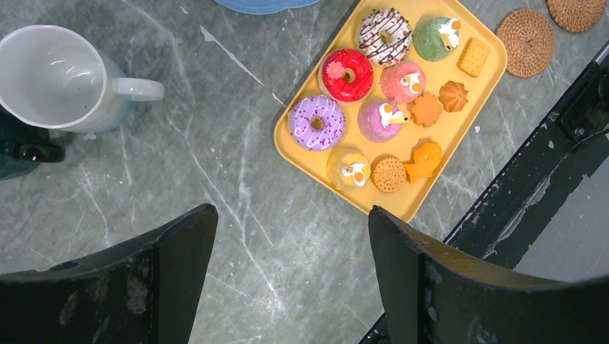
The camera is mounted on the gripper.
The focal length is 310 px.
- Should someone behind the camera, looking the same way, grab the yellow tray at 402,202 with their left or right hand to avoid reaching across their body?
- Right.
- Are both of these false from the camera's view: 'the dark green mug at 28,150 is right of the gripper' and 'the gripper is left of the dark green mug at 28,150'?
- Yes.
